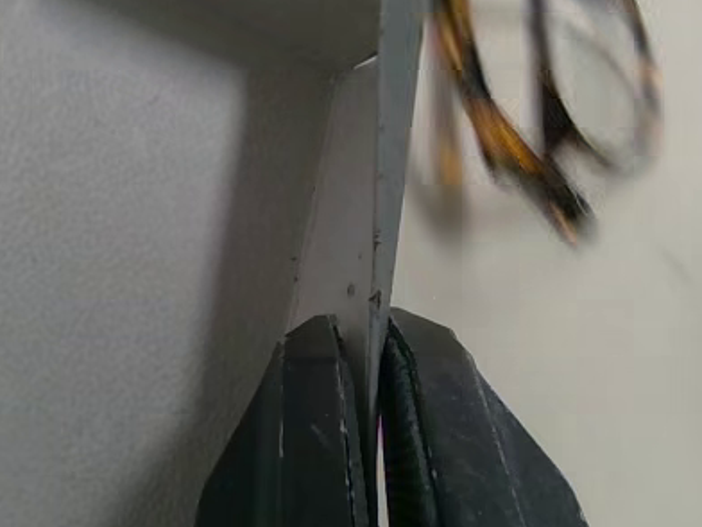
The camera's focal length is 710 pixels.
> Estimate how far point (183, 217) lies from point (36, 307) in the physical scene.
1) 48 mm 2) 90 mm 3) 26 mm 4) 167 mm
3) 26 mm
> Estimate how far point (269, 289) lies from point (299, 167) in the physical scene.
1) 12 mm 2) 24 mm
2) 24 mm
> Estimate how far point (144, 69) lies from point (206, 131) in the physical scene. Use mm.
15 mm.
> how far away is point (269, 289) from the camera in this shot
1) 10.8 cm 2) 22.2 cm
1) 10.8 cm
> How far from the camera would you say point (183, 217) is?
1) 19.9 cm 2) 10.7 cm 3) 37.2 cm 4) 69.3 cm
2) 10.7 cm
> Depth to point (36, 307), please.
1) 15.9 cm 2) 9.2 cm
2) 9.2 cm
